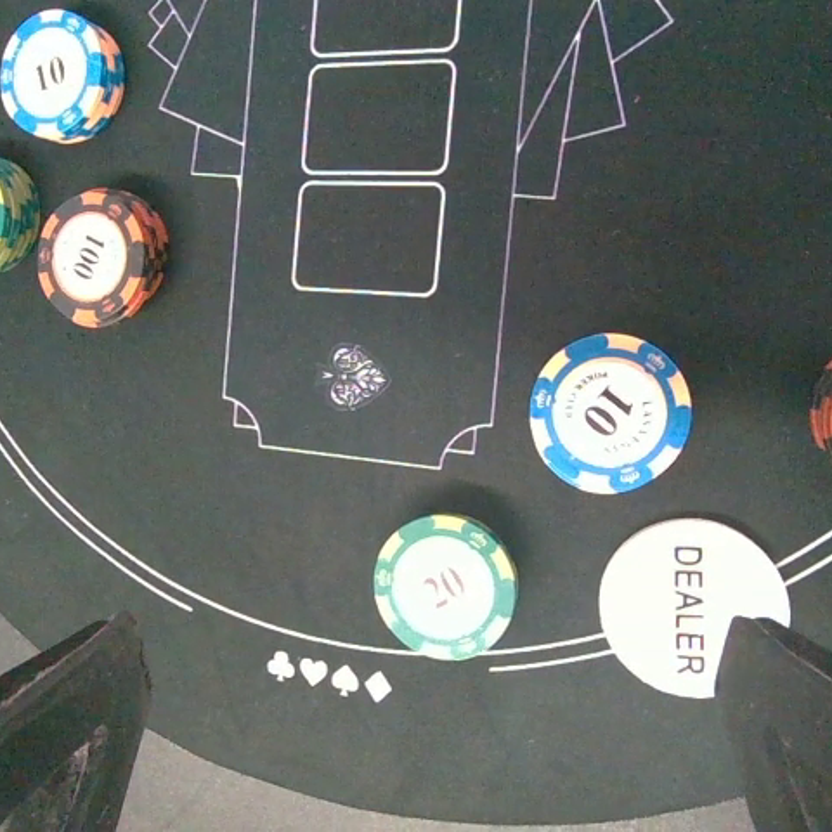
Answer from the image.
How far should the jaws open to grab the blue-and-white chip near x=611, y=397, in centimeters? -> 3.9
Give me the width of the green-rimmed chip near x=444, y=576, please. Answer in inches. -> 1.6
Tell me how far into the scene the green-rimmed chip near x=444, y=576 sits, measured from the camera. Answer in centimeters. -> 18.5
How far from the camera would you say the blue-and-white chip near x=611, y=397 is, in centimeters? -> 17.2
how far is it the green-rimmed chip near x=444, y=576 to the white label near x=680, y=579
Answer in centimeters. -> 6.2
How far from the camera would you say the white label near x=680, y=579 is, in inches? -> 7.0
